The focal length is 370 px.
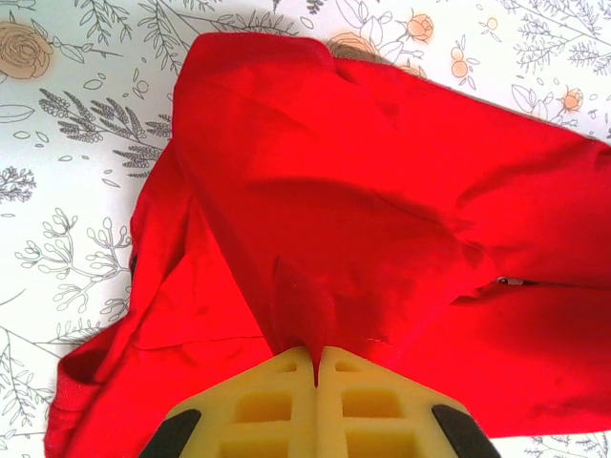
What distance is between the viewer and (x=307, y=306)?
0.356ft

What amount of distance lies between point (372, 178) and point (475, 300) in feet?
0.394

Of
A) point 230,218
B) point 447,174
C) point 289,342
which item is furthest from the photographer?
point 447,174

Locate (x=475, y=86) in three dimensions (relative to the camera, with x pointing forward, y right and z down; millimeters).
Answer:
(256, 116, -99)

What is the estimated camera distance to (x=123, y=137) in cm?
19.5

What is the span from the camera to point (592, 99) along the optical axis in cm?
28.8

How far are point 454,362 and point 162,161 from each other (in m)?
0.223

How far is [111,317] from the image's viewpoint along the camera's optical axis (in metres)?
0.200

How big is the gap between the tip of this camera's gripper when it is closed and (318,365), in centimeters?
1.5

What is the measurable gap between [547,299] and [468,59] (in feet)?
0.601

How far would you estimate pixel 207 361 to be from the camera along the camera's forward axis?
0.199 meters

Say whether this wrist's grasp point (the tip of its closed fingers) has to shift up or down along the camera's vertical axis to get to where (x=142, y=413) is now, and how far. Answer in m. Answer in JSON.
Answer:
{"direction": "down", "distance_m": 0.060}

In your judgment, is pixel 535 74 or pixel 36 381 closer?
pixel 36 381

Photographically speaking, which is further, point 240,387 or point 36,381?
point 36,381

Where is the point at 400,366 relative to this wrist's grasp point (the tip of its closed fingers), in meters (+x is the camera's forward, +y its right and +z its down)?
(0.147, 0.058, 0.055)

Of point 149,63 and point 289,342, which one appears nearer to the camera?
point 289,342

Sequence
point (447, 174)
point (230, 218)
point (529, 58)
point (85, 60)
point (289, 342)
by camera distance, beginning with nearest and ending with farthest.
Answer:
point (289, 342) < point (230, 218) < point (85, 60) < point (447, 174) < point (529, 58)

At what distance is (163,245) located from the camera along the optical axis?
0.178 meters

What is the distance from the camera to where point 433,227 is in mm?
227

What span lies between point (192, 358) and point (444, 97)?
220 millimetres

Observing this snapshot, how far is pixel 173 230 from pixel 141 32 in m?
0.108

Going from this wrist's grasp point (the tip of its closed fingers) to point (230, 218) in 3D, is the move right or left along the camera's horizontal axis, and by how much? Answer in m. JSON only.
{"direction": "left", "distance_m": 0.037}

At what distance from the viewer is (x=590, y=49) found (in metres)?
0.283

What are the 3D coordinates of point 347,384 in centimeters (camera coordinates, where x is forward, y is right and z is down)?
(7.2, 0.8, 3.0)

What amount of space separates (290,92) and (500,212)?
0.560 ft

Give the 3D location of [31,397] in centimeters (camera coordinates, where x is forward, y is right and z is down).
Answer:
(19.2, -14.4, 8.7)

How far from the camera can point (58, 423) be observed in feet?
0.598
